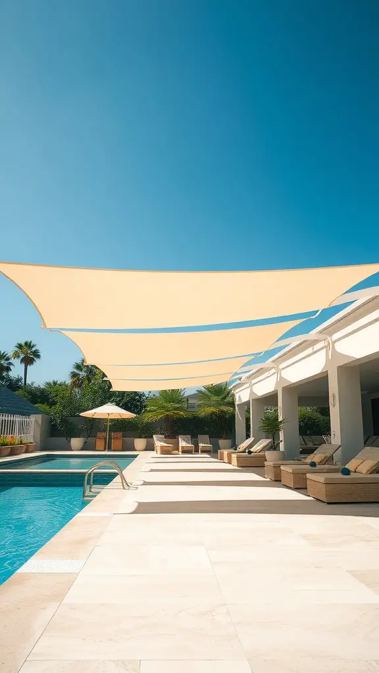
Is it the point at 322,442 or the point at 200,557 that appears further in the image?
the point at 322,442

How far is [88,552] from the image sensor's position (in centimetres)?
444

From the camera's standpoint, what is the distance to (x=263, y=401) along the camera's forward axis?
20.1 meters

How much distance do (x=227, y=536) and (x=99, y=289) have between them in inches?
139

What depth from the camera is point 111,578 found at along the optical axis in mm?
3697

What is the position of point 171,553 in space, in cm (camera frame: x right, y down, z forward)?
(-17, 209, 447)

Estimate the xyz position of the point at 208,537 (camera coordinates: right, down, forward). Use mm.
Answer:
(213, 2211, 5121)

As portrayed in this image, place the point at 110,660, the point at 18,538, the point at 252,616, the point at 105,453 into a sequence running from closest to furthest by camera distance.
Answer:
the point at 110,660 < the point at 252,616 < the point at 18,538 < the point at 105,453

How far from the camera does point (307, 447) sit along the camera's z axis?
19812 mm

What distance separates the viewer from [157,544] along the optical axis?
4.80 meters

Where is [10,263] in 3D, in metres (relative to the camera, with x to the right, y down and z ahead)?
(-2.06, -0.84, 5.36)

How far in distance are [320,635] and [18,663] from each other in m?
1.64

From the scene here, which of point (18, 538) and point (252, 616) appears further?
point (18, 538)

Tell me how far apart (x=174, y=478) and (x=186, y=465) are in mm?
3801

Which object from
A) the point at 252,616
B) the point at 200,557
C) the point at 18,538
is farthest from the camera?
the point at 18,538

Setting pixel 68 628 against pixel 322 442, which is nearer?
pixel 68 628

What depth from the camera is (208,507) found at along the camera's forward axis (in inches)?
278

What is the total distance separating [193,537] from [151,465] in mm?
9844

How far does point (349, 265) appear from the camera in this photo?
5.64 metres

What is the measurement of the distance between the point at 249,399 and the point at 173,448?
456cm

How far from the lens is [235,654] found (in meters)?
2.42

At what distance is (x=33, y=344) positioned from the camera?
158 feet

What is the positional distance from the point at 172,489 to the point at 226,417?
1560 cm
